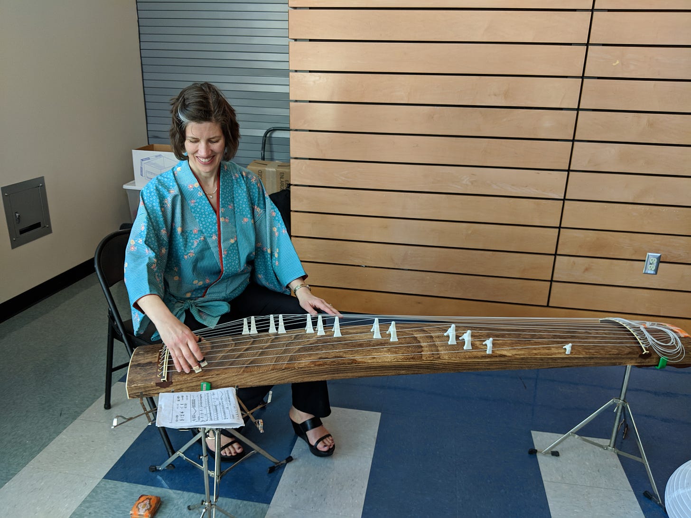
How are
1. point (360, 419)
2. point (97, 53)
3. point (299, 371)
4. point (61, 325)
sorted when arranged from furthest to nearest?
1. point (97, 53)
2. point (61, 325)
3. point (360, 419)
4. point (299, 371)

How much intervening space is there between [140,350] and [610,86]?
2.25m

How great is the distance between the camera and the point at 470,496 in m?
1.67

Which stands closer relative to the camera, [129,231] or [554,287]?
[129,231]

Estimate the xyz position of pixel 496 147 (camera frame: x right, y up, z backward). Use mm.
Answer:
(727, 537, -2559)

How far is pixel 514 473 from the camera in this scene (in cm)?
177

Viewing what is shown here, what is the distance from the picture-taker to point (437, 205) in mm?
2691

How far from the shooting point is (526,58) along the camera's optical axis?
2420 millimetres

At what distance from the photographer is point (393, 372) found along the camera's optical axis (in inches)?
55.5

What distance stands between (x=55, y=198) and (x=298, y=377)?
8.21ft

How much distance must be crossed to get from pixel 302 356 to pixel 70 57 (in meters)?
2.77

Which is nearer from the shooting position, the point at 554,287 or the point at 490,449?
the point at 490,449

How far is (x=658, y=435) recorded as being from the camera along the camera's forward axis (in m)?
1.99

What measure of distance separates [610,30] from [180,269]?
2088 mm

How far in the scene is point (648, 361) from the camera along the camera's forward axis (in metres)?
1.49

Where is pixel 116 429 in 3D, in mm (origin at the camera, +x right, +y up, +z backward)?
(-835, -623, -1938)

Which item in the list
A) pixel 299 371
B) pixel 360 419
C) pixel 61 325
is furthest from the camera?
pixel 61 325

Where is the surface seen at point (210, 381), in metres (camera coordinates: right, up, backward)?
(-0.33, -0.30, -1.31)

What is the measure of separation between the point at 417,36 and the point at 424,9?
12 cm

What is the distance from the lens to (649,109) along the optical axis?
2402 millimetres

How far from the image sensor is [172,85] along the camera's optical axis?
13.1ft

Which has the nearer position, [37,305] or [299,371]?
[299,371]

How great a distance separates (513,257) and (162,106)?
2.86m
